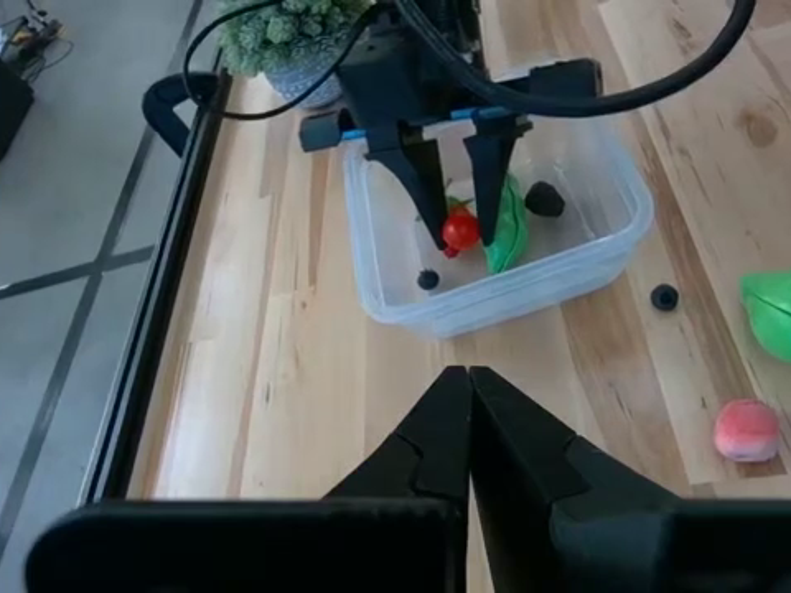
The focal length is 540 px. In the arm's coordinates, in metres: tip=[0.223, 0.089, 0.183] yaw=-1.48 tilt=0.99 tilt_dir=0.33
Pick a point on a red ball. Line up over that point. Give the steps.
Red ball: pixel (460, 231)
Where the gripper would land: (584, 550)
Gap right in the picture ≈ -0.045 m
Gap up in the picture ≈ 0.190 m
Picture right, in the arm's axes = (cos(yaw), sin(yaw)) = (cos(-1.48), sin(-1.48)) = (0.091, -0.996)
Picture up, in the arm's axes = (-sin(yaw), cos(yaw)) = (0.996, 0.091)
Move = gap right × picture right + gap up × picture up = -0.045 × (0.091, -0.996) + 0.190 × (0.996, 0.091) = (0.185, 0.062) m
Goal = tip + move = (0.223, 0.089) + (0.185, 0.062) = (0.408, 0.151) m
Length of the move = √(0.185² + 0.062²) = 0.195 m
Lined up to begin with (within 0.02 m)? 0.195 ≥ 0.02, so no
